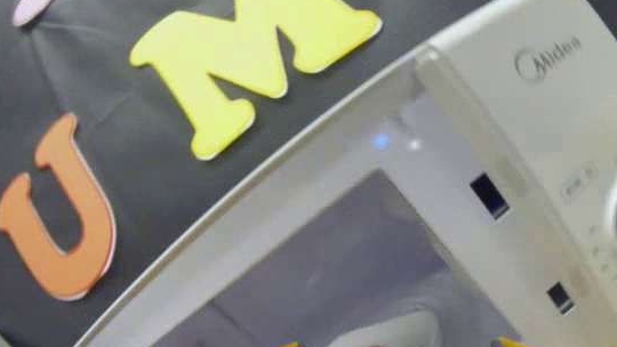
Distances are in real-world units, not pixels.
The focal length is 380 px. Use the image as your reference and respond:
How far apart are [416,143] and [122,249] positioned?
1.815 ft

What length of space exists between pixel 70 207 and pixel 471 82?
655mm

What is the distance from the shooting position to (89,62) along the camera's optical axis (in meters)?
0.570

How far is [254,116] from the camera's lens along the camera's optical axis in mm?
547

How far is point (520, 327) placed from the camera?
6.28 inches

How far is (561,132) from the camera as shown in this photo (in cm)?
11.7

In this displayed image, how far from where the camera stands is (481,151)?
0.140 m

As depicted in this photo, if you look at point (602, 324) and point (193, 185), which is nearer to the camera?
point (602, 324)

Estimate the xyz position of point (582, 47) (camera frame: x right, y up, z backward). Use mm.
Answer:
(107, 64, -112)

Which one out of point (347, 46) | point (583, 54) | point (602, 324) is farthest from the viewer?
point (347, 46)

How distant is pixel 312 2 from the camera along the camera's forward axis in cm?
53.2

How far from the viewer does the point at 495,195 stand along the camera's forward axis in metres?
0.151

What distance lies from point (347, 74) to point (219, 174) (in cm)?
25.1

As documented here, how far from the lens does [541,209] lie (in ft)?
0.434

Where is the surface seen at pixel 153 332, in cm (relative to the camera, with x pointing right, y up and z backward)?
(-9.2, -9.6, -17.5)

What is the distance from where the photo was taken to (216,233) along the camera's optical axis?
6.30 inches

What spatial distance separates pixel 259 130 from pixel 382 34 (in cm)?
24.5

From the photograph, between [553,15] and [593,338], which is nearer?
[553,15]

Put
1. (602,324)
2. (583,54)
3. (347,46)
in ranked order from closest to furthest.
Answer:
(583,54)
(602,324)
(347,46)

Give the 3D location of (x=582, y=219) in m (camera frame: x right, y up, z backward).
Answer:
(0.115, -0.020, -0.123)

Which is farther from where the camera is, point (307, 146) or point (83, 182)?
point (83, 182)

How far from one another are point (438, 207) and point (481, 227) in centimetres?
2.5

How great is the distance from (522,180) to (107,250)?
24.22 inches
